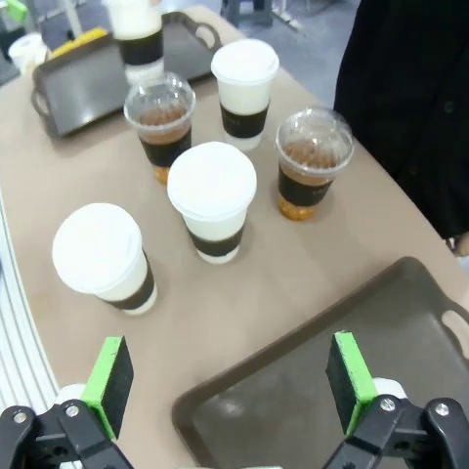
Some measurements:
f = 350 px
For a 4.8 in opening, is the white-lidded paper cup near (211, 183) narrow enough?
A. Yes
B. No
A.
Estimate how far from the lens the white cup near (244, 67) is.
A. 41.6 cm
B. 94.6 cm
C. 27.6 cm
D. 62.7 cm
A.
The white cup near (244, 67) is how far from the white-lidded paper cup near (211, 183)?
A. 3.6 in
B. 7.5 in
B.
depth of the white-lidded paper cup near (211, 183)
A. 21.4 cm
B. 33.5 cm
B.
